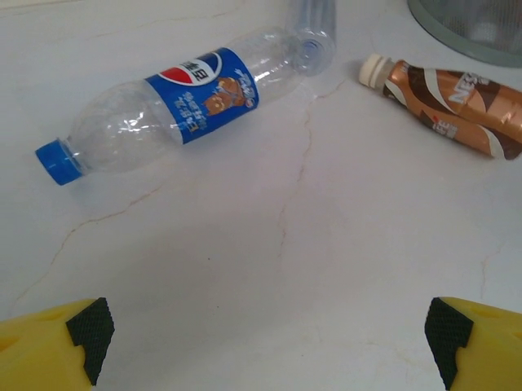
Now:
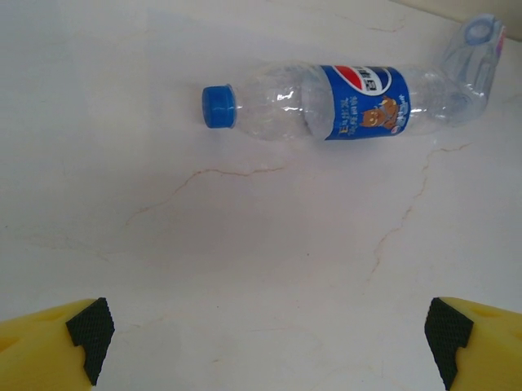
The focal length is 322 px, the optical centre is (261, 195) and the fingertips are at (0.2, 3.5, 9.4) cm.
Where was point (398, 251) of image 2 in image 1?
[302, 214]
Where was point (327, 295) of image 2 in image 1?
[241, 289]
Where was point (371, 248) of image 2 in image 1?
[273, 224]
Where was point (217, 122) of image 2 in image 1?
[63, 177]
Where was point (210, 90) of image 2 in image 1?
[39, 152]
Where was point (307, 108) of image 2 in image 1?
[151, 123]
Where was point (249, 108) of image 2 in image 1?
[86, 151]
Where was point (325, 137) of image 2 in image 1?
[182, 141]
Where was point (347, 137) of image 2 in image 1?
[203, 131]
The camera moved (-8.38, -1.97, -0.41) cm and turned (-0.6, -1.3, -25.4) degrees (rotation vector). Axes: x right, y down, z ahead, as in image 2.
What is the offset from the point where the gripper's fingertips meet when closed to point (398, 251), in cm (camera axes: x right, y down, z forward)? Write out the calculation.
Same point in image 1: (302, 214)
Lens distortion: small
Without the rotation = (302, 214) rotated by (0.6, 1.3, 25.4) degrees = (298, 228)
Parallax in x = 298 − 398 = -100 px
Pixels from centre = 298 − 261 = 37 px
Depth = (focal length × move right − pixels from centre × move ahead) / parallax = (322 × (-8.38) − 37 × (-0.41)) / (-100) = (-2698.36 − (-15.17)) / (-100) = -2683.19 / (-100) = 26.8 cm
Right of the camera = (x − centre x) × depth / focal length = (398 − 261) × 26.8 / 322 = 11.4 cm
Down from the camera = (y − centre y) × depth / focal length = (251 − 195) × 26.8 / 322 = 4.7 cm
Offset = (right, down, depth) − fingertips = (11.4, 4.7, 26.8) − (0.2, 3.5, 9.4) = (11.2, 1.2, 17.4) cm
Between the fingers? no
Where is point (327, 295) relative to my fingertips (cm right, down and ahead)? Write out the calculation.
Same point in image 1: (241, 289)
Lens distortion: small
Without the rotation = (241, 289) rotated by (0.6, 1.3, 25.4) degrees = (211, 269)
Parallax in x = 211 − 327 = -116 px
Pixels from centre = 211 − 261 = -50 px
Depth = (focal length × move right − pixels from centre × move ahead) / parallax = (322 × (-8.38) − (-50) × (-0.41)) / (-116) = (-2698.36 − 20.5) / (-116) = -2718.86 / (-116) = 23.4 cm
Right of the camera = (x − centre x) × depth / focal length = (327 − 261) × 23.4 / 322 = 4.8 cm
Down from the camera = (y − centre y) × depth / focal length = (295 − 195) × 23.4 / 322 = 7.3 cm
Offset = (right, down, depth) − fingertips = (4.8, 7.3, 23.4) − (0.2, 3.5, 9.4) = (4.6, 3.8, 14.0) cm
Between the fingers? no
